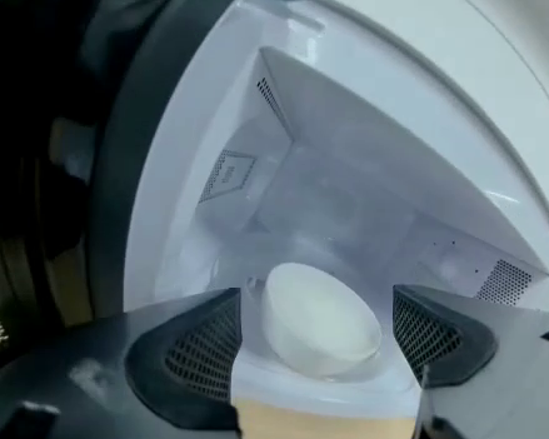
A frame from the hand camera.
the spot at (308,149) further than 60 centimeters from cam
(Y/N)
N

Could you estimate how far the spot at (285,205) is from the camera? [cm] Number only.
33.4

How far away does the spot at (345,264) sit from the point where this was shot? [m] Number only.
0.339

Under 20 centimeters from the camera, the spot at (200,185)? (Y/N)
Y

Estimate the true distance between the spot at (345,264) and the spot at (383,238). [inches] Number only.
3.5

